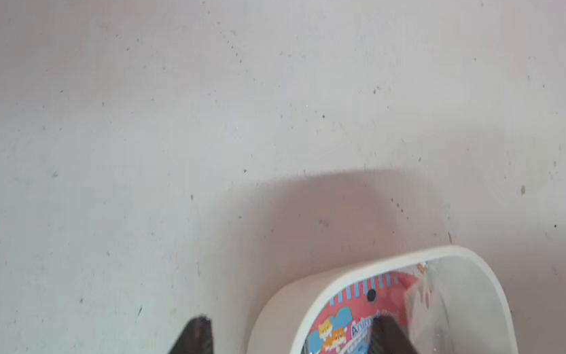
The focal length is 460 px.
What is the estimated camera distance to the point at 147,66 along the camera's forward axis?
25.4 cm

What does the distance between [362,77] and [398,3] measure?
79 millimetres

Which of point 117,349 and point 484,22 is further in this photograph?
point 484,22

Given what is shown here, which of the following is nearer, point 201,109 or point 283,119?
point 201,109

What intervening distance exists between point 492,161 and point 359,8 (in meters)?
0.18

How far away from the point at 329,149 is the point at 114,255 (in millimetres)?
148

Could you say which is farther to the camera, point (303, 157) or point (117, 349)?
point (303, 157)

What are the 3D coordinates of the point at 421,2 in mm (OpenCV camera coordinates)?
(120, -142, 376)

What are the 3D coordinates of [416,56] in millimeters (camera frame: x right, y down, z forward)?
(111, -95, 367)

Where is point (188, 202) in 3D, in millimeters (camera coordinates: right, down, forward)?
(-53, 12, 263)

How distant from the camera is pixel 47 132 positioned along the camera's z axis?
22.7 centimetres

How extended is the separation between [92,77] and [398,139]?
220 millimetres

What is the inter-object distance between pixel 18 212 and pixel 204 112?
0.10 m

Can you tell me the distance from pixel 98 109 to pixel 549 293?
40.3 centimetres

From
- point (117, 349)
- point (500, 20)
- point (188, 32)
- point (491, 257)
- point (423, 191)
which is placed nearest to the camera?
point (117, 349)

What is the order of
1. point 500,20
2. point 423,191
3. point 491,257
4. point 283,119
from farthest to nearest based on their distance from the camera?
point 500,20 → point 491,257 → point 423,191 → point 283,119

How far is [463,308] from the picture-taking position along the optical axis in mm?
309

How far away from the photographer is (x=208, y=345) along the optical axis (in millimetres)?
97

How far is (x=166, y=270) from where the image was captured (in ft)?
0.84

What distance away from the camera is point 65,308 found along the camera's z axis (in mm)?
230

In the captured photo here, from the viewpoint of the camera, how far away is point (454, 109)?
0.39 meters

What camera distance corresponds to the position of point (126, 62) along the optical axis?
248 mm

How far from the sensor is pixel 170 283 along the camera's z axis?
0.839 ft
